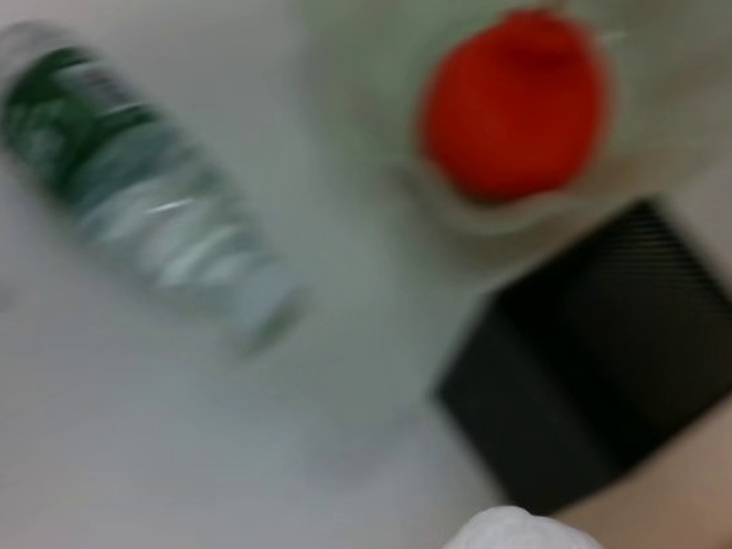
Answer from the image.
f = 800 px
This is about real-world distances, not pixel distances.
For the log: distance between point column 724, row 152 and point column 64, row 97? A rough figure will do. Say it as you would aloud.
Thirty-two centimetres.

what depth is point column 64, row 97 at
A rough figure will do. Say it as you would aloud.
Thirty-three centimetres.

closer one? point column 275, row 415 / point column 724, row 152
Point column 275, row 415.

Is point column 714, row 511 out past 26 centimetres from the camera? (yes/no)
Yes.

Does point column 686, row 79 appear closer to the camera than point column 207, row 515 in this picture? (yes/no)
No.

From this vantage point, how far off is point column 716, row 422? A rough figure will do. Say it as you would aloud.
Thirty-six centimetres.

